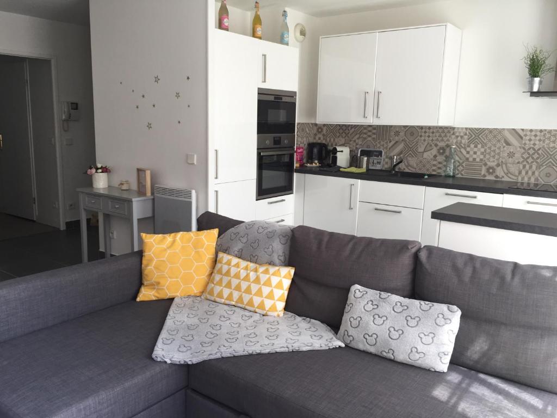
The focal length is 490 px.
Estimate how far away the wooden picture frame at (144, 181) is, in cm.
416.8
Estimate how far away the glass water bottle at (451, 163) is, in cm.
449.6
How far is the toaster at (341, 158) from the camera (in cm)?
507.8
